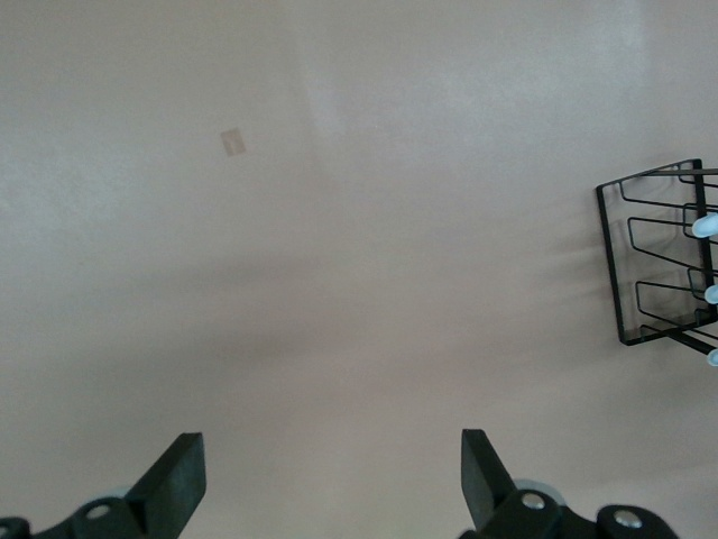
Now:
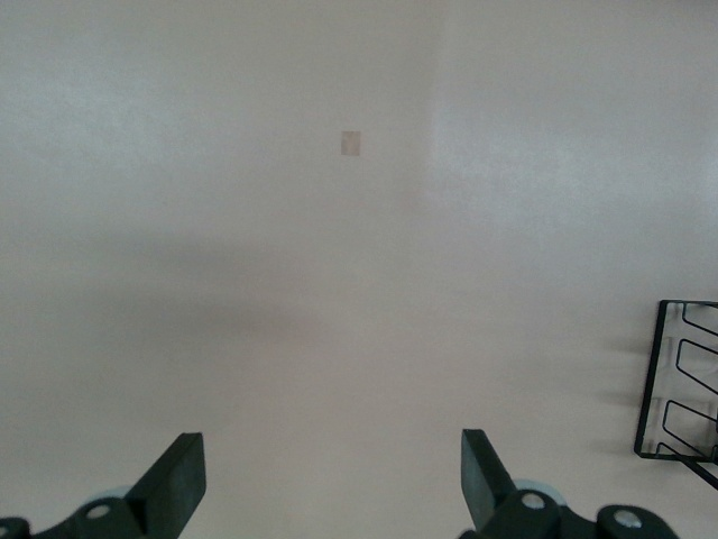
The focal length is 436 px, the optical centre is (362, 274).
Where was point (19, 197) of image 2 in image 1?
out of view
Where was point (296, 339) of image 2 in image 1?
[256, 347]
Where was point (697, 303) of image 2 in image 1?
[632, 177]
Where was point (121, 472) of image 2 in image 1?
hidden
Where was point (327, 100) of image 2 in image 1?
[193, 108]
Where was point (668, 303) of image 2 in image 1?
[603, 188]
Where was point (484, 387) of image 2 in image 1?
[452, 331]
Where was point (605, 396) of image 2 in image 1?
[573, 299]
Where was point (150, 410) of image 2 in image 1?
[149, 458]
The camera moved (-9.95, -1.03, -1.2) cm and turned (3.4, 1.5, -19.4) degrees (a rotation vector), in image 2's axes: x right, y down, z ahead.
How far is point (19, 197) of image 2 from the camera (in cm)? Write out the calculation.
Same point in image 1: out of view, so can't triangulate
Depth ≈ 56.2 cm
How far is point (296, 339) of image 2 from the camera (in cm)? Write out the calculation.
Same point in image 1: (256, 347)
Lens distortion: small
Without the rotation = (256, 347) rotated by (-3.4, -1.5, 19.4) degrees = (220, 332)
Shift in x = 220 - 296 = -76 px
Pixels from centre = 220 - 362 = -142 px
Depth = (focal length × move right - pixels from centre × move ahead) / shift = (436 × (-9.95) - (-142) × (-1.2)) / (-76) = (-4338.2 - 170.4) / (-76) = -4508.6 / (-76) = 59.3 cm
